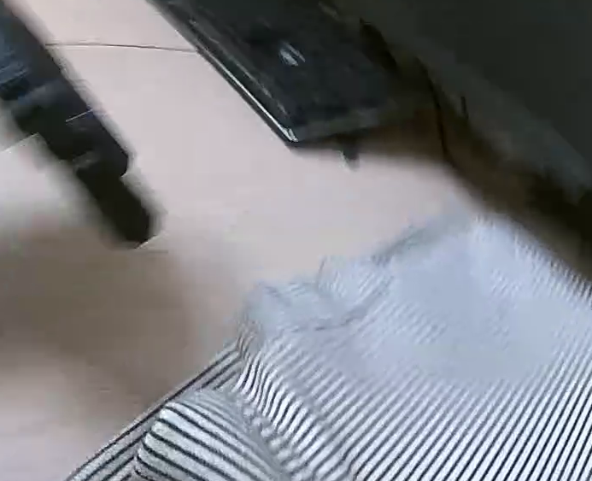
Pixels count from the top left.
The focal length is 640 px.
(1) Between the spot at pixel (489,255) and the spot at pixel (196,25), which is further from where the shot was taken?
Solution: the spot at pixel (196,25)
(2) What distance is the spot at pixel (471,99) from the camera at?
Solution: around 16.1 inches
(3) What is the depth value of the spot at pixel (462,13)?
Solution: around 16.5 inches
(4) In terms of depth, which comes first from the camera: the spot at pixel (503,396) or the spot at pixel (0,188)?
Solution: the spot at pixel (503,396)
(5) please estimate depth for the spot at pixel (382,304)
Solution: around 12.0 inches
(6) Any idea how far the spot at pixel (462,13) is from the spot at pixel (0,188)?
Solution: around 12.5 inches
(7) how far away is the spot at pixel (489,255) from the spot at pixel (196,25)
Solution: around 14.8 inches
